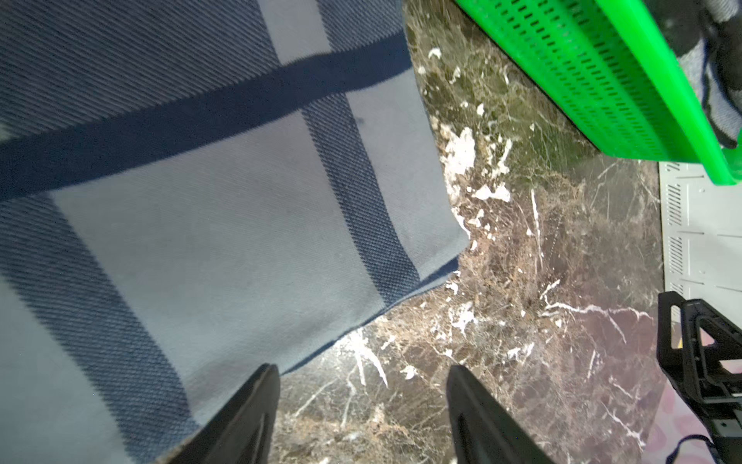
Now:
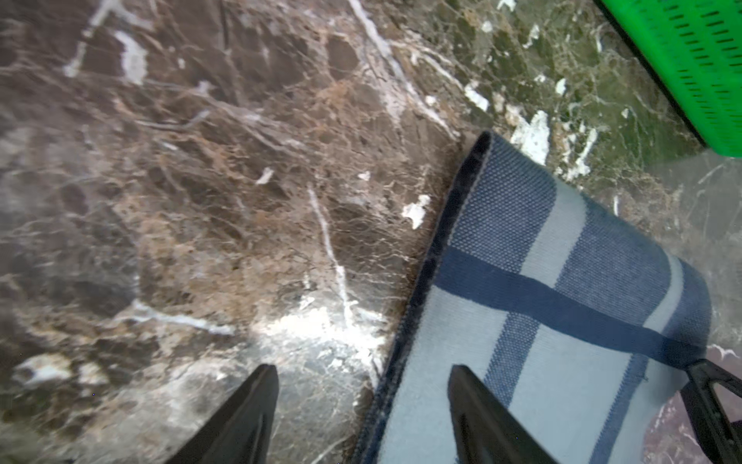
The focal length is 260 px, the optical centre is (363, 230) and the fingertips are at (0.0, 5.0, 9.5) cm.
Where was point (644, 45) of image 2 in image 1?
[537, 79]
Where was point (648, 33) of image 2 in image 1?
[537, 72]
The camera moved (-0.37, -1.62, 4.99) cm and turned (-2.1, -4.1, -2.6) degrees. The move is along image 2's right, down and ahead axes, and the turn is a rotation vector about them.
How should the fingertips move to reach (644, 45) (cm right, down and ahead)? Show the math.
In image 1: (537, 79)
Lens distortion: small
Without the rotation = (537, 79) rotated by (2.1, 4.1, 2.6) degrees = (577, 66)
Shift in x = 577 - 644 = -67 px
Pixels from centre = 577 - 363 = 214 px
Depth = (focal length * move right - pixels from centre * move ahead) / shift = (260 * (-0.37) - 214 * 4.99) / (-67) = (-96.2 - 1067.86) / (-67) = -1164.06 / (-67) = 17.4 cm
Right of the camera ≈ 18.9 cm
Down from the camera ≈ -11.6 cm
Offset = (right, down, depth) - fingertips = (18.9, -11.6, 17.4) - (0.0, 5.0, 9.5) = (18.9, -16.6, 7.9) cm
Between the fingers? no
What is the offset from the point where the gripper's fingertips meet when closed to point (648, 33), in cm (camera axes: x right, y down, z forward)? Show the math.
In image 1: (537, 72)
Lens distortion: small
Without the rotation = (537, 72) rotated by (2.1, 4.1, 2.6) degrees = (578, 59)
Shift in x = 578 - 648 = -70 px
Pixels from centre = 578 - 363 = 215 px
Depth = (focal length * move right - pixels from centre * move ahead) / shift = (260 * (-0.37) - 215 * 4.99) / (-70) = (-96.2 - 1072.85) / (-70) = -1169.05 / (-70) = 16.7 cm
Right of the camera ≈ 18.4 cm
Down from the camera ≈ -11.9 cm
Offset = (right, down, depth) - fingertips = (18.4, -11.9, 16.7) - (0.0, 5.0, 9.5) = (18.4, -16.9, 7.2) cm
Between the fingers? no
